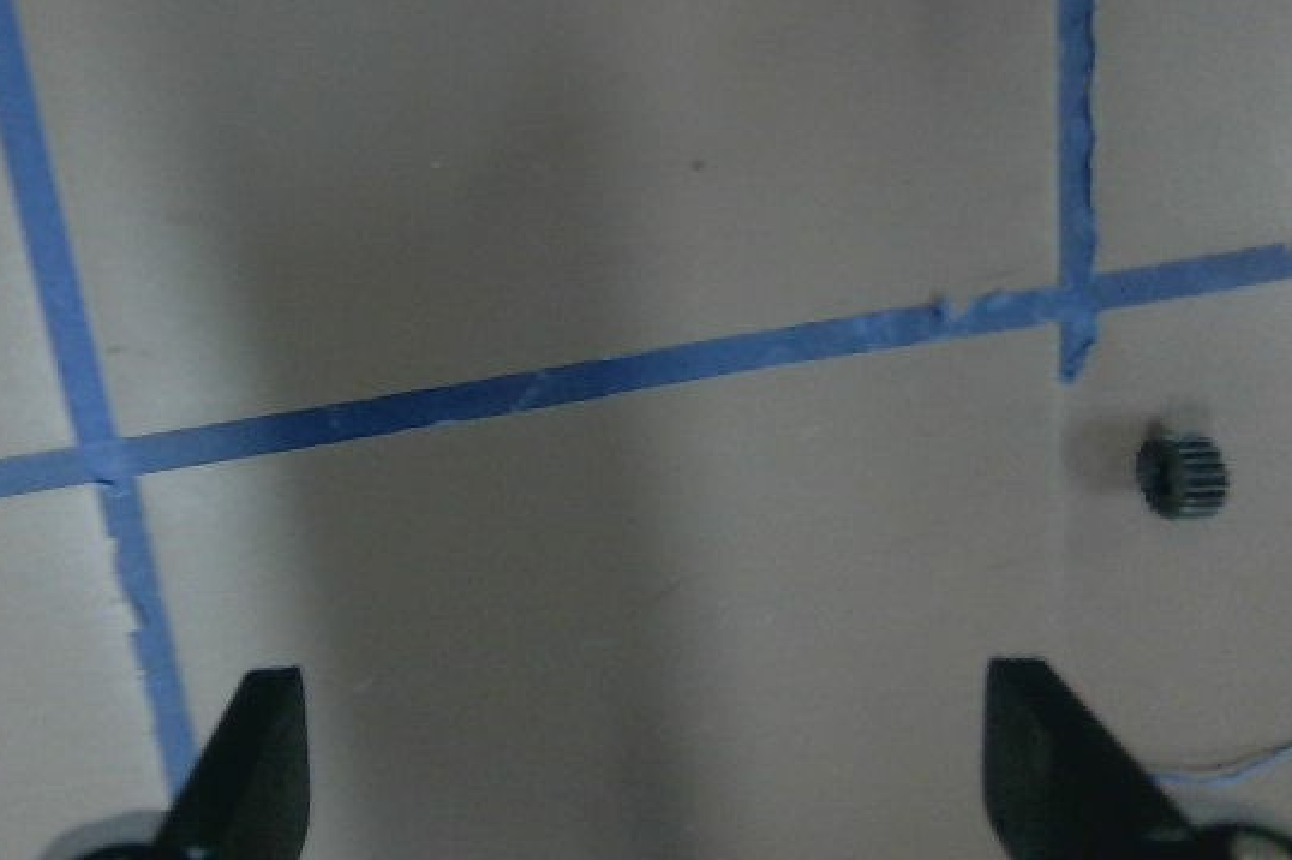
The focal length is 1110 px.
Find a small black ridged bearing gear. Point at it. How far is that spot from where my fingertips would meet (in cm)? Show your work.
Where the fingertips would meet: at (637, 686), depth ≈ 16.0 cm
Small black ridged bearing gear: at (1182, 474), depth ≈ 28.2 cm
Forward = object depth - fingertip depth = 28.2 - 16.0 = 12.2 cm
Right of the fingertips ≈ 14.8 cm
Down from the fingertips ≈ -0.9 cm
Distance = √(forward² + right² + down²) = √(12.2² + 14.8² + (-0.9)²) = 19.2 cm
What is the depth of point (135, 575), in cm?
27.0
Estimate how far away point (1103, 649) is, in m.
0.30
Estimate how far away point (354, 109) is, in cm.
24.7
